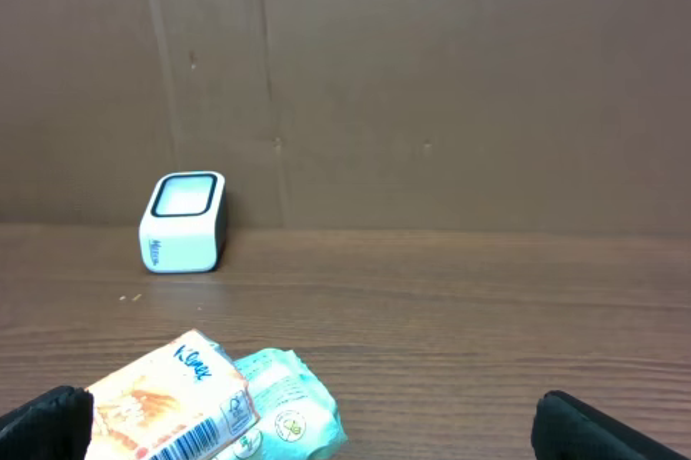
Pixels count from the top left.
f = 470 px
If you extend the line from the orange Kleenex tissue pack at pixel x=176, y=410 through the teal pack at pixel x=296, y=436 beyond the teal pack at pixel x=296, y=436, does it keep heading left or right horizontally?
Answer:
Right.
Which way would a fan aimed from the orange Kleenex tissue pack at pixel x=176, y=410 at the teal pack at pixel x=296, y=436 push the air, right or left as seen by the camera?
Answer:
Right.
